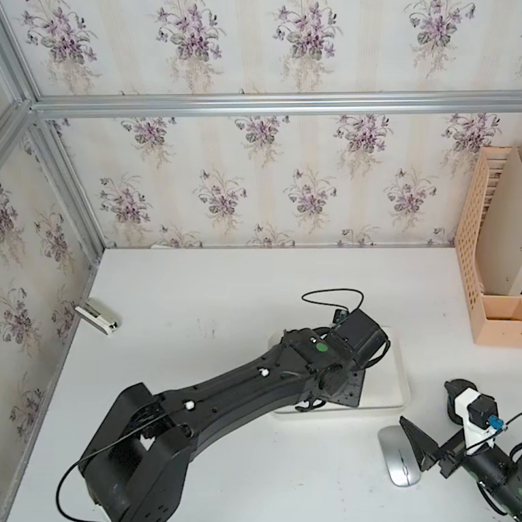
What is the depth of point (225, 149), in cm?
108.0
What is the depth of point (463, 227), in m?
1.186
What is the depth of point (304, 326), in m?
1.076
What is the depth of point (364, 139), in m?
1.066
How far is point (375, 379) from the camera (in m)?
0.985
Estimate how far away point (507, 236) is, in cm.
106.2
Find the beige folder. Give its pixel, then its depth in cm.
(515, 223), 101.8 cm
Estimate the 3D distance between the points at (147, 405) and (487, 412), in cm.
41.0
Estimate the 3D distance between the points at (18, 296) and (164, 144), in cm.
42.2
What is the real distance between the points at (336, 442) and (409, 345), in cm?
26.0
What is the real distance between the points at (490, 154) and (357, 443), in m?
0.664
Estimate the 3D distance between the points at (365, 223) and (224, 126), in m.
0.401
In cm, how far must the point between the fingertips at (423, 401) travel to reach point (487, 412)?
14.4
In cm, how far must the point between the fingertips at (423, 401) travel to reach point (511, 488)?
17.7
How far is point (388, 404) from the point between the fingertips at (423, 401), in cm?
19.6
